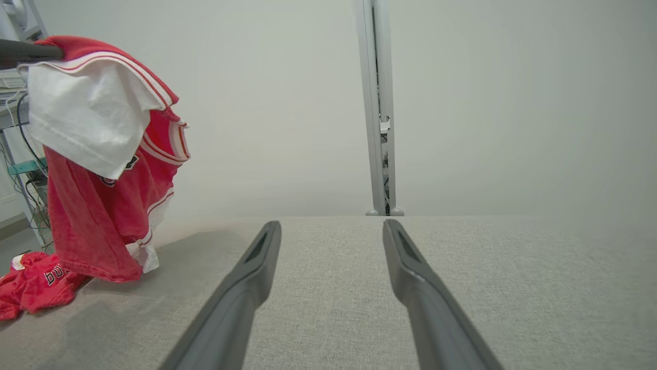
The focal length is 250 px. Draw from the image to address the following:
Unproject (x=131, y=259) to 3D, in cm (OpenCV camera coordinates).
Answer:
(-25.3, 7.0, 31.7)

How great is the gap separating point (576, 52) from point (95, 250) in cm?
89.4

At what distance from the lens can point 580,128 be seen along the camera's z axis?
544 millimetres

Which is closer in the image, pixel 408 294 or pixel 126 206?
pixel 408 294

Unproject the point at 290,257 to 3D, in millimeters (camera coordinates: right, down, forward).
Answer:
(-55, 76, 360)

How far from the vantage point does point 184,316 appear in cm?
28.3

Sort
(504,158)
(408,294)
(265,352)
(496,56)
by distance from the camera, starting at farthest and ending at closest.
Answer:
(504,158), (496,56), (265,352), (408,294)

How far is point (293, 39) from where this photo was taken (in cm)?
61.3

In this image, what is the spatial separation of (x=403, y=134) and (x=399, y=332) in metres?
0.54

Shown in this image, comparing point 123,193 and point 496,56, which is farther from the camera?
point 496,56

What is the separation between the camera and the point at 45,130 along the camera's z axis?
201 millimetres

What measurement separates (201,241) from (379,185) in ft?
1.57

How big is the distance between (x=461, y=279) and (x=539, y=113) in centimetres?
51.7

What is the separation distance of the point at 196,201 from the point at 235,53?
50.3 cm

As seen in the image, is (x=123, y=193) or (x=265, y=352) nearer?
(x=265, y=352)

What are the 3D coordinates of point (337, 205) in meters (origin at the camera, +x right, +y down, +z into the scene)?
(0.027, 0.004, 0.775)

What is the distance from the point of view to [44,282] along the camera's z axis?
0.35 meters

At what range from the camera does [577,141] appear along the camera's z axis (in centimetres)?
55.6

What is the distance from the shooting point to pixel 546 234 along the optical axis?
1.128 feet

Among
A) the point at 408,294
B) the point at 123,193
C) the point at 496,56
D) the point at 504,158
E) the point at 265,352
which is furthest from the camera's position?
the point at 504,158

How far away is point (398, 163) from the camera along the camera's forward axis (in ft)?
2.28

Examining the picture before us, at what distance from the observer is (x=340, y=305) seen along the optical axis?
0.879 feet

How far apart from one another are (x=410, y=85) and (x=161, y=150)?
547 mm
